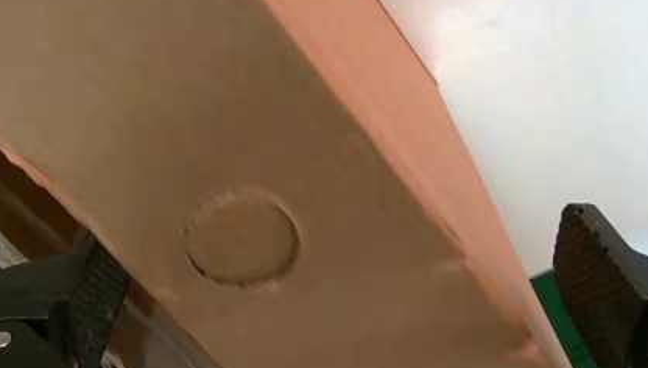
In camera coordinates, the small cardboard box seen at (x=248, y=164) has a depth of 4.3 inches.
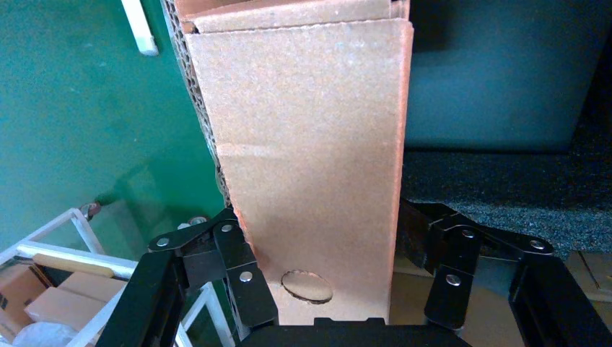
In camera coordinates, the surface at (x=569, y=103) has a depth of 12.4 inches.
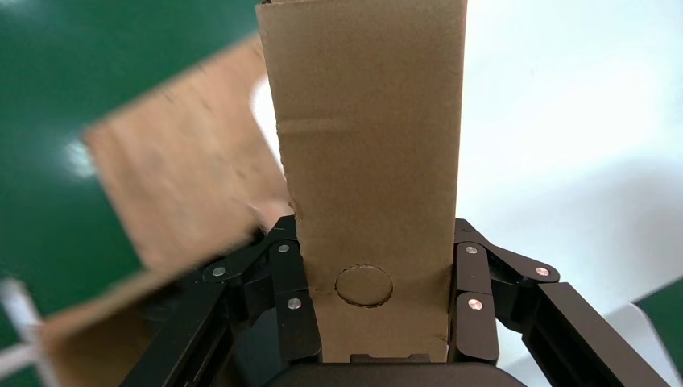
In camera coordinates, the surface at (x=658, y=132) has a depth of 20.2 inches.
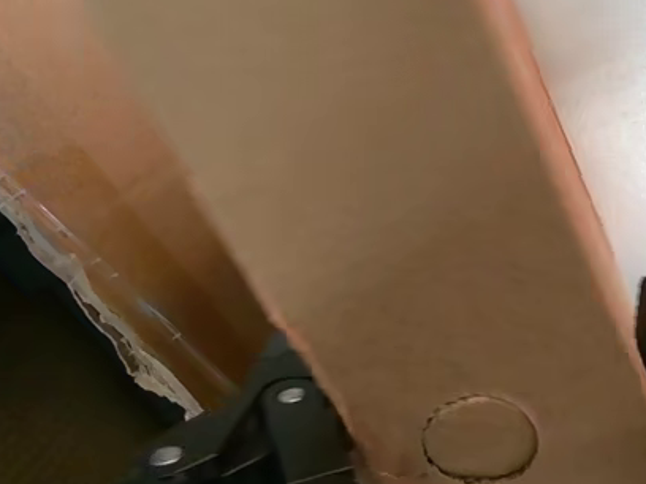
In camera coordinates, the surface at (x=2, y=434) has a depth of 17.3 inches.
